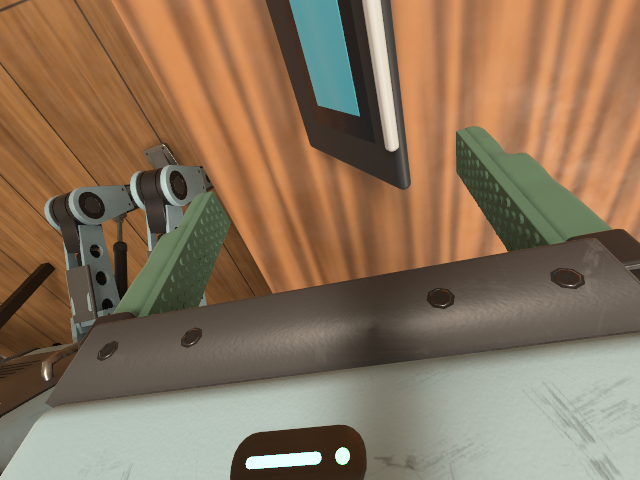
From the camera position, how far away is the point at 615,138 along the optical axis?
338 millimetres

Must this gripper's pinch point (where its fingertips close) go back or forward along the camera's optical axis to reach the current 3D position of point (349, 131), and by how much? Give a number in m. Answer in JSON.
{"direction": "forward", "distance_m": 0.093}

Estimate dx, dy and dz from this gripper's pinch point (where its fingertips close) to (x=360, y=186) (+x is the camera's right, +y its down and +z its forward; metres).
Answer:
(0.042, -0.035, 0.229)

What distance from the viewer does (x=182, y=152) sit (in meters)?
1.146

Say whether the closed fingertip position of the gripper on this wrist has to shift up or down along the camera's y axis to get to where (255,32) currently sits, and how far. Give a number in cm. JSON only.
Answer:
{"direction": "up", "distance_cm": 15.4}

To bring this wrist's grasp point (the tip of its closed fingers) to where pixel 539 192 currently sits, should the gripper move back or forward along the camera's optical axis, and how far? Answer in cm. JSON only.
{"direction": "back", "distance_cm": 6.0}

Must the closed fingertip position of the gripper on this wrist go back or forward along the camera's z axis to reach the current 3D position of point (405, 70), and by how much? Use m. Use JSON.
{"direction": "forward", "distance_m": 0.150}

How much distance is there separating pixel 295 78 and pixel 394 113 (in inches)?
4.87

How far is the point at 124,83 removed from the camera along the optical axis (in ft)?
3.292

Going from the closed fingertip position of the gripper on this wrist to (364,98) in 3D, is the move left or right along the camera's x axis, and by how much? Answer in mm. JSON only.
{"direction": "right", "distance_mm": 23}

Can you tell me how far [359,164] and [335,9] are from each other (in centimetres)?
10.4

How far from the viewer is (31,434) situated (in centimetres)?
5.9

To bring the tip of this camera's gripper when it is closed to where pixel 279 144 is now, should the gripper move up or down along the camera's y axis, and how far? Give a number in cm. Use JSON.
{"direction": "up", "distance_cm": 7.5}

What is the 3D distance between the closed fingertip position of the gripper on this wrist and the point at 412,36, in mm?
215

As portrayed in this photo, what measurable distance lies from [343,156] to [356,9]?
4.50 inches

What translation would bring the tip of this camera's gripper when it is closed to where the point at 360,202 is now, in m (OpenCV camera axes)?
(0.044, -0.018, 0.243)

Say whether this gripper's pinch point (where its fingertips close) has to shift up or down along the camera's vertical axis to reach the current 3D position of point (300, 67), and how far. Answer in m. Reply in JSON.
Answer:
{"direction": "up", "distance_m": 0.110}

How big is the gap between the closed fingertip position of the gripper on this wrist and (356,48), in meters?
0.093

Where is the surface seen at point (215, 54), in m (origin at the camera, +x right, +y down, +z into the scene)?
(-0.095, -0.169, 0.294)

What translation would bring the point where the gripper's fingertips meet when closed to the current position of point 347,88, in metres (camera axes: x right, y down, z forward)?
(0.013, -0.073, 0.065)
